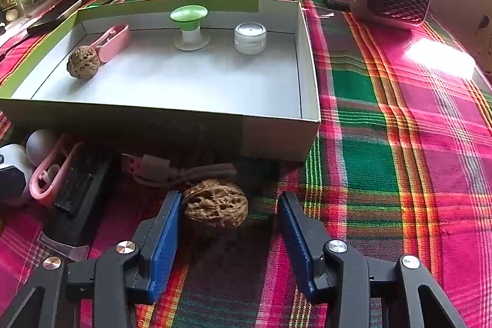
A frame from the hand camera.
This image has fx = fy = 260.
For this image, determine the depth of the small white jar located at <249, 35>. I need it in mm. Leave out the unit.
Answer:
197
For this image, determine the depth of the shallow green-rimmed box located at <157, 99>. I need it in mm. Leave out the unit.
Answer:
180
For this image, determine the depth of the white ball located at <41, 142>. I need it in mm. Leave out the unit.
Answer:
133
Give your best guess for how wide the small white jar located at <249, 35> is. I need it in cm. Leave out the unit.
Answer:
2.6
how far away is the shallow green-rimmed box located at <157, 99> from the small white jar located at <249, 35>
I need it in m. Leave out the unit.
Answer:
0.089
